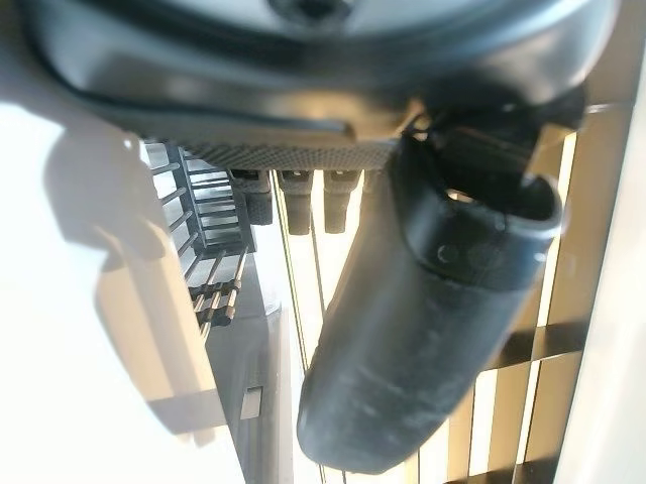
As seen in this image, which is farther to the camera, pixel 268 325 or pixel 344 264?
pixel 268 325

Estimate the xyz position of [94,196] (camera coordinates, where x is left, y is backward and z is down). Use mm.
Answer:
(57, -73, -14)

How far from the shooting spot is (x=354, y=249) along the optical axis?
0.206 ft

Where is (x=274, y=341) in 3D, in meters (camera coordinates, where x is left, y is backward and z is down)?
(0.098, -0.478, 0.135)

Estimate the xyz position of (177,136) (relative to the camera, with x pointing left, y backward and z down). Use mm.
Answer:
(32, -62, -24)

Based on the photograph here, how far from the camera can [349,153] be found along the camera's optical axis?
71mm

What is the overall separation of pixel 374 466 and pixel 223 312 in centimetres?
25.6

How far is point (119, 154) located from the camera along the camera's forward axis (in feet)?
0.273

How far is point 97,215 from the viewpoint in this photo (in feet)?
0.243

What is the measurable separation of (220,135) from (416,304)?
5.0 centimetres

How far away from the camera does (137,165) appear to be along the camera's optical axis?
0.304ft

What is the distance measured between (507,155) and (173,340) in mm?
111

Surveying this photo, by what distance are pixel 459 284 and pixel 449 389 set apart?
0.026 metres

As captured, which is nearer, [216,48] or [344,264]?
[216,48]

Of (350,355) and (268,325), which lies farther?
(268,325)

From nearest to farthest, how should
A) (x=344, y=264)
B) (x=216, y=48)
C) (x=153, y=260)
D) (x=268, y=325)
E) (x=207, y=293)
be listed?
(x=216, y=48) → (x=344, y=264) → (x=153, y=260) → (x=207, y=293) → (x=268, y=325)

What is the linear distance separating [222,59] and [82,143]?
0.150ft

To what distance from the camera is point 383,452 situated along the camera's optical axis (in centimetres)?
7.3

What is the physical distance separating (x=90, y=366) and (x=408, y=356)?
0.223ft

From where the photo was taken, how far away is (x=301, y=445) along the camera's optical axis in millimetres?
84

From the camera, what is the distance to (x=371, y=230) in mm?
57

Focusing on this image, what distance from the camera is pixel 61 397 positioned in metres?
0.062

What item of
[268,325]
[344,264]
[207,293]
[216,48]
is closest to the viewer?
[216,48]
